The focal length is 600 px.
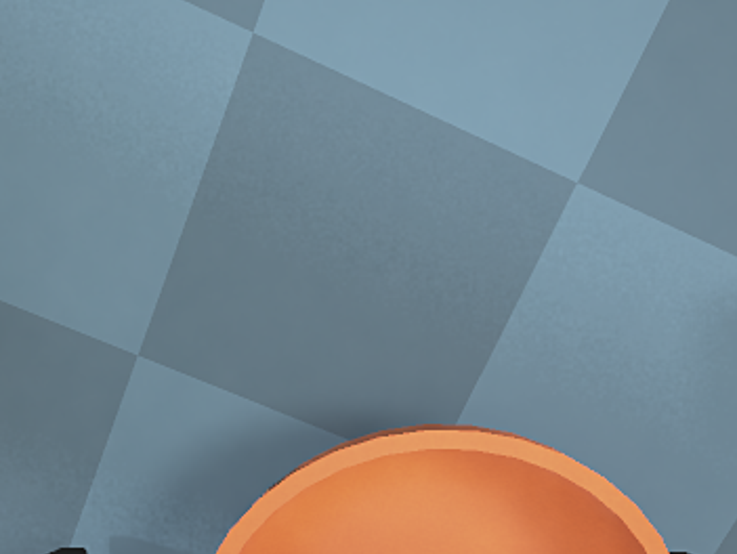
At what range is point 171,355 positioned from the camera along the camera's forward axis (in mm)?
109

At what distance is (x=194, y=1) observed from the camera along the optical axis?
10.0cm

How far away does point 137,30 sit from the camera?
0.329 ft

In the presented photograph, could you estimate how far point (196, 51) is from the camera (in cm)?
10.1

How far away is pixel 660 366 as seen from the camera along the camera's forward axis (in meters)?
0.109

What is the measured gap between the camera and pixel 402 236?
10.5 centimetres

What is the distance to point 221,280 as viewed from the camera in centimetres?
10.7

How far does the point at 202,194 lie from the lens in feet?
0.342
